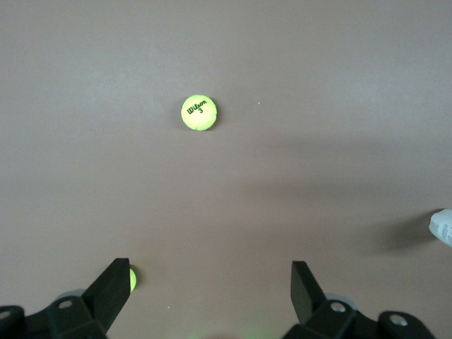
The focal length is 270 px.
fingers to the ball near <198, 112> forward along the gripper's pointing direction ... 360 mm
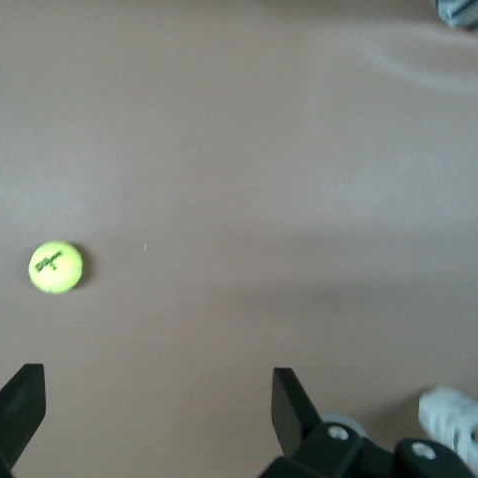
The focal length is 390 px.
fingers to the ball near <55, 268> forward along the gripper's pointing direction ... 334 mm
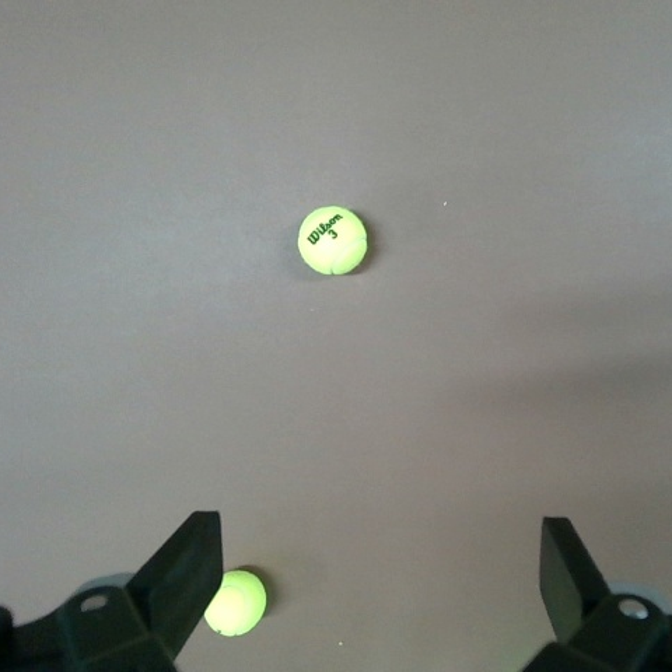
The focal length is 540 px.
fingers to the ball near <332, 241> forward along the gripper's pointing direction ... 371 mm
